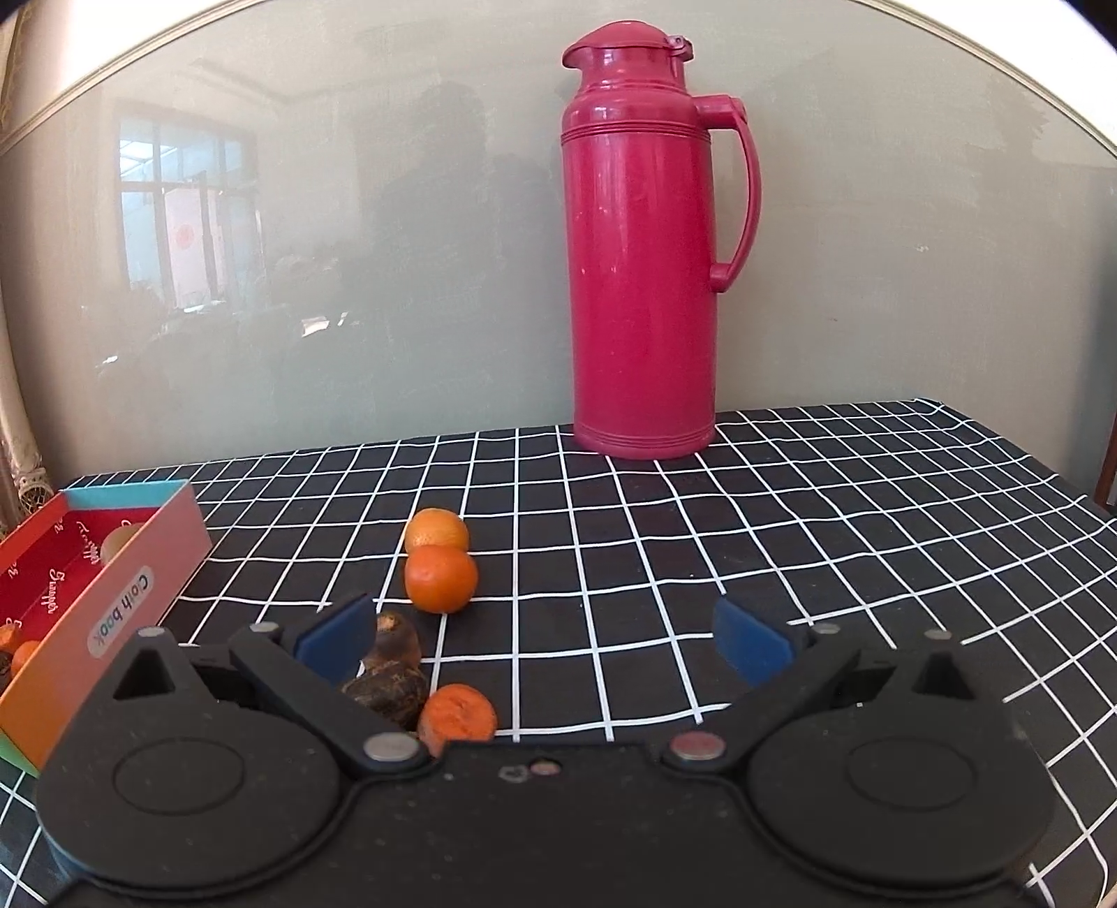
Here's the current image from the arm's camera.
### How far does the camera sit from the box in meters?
Its depth is about 0.21m.

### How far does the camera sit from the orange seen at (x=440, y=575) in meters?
Its depth is about 0.25m.

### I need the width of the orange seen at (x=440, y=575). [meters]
Looks like 0.04m.

